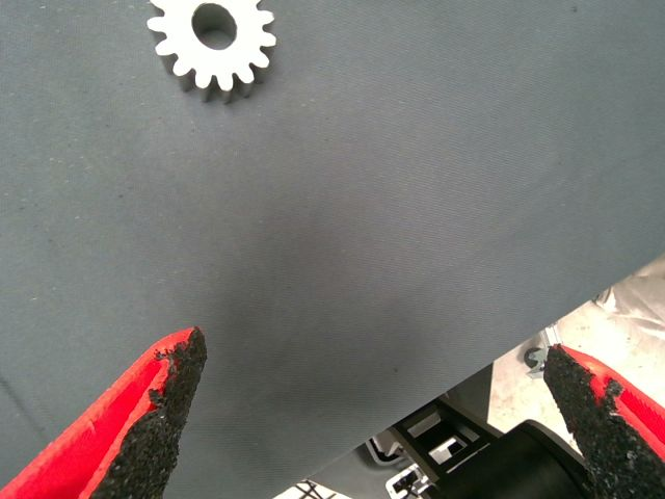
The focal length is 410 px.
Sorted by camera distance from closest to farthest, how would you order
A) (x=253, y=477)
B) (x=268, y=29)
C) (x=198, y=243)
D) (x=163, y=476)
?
(x=163, y=476) → (x=268, y=29) → (x=198, y=243) → (x=253, y=477)

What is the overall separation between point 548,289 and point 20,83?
254 mm

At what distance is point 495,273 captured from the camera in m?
0.211

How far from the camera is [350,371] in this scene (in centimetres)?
19.5

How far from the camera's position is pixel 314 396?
19.2 centimetres

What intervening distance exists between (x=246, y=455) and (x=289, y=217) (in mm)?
112

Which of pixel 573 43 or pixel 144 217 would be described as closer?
pixel 144 217

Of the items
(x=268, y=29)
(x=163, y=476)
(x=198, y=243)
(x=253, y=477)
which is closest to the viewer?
(x=163, y=476)

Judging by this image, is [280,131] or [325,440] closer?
[280,131]

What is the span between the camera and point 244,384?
0.595 feet

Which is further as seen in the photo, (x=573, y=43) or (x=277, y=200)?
(x=573, y=43)

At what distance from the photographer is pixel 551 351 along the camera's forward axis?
0.099 meters

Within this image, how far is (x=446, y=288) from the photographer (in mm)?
204

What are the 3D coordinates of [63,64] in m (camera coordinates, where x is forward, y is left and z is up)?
(0.143, 0.099, 0.068)

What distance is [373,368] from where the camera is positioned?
0.199m

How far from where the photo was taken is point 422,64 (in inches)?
7.15

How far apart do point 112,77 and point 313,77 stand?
76 mm

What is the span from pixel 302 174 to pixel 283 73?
4.1 cm

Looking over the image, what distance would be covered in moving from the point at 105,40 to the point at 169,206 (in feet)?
0.207

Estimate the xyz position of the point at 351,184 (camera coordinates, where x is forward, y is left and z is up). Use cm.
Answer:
(18.1, -0.5, 3.1)

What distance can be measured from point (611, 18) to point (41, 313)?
299mm

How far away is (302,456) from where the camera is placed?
195 mm

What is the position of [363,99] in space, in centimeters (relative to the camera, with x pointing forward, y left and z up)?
(17.6, -1.0, 6.8)
